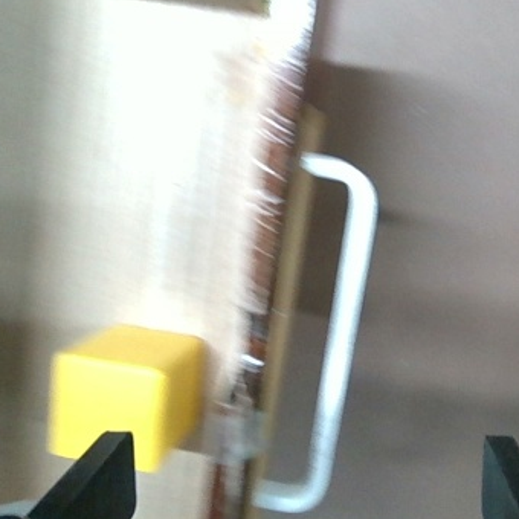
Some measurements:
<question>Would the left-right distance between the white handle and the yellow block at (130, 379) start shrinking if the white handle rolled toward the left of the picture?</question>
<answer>Yes.</answer>
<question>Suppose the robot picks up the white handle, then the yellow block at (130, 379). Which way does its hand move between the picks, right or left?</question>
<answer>Left.</answer>
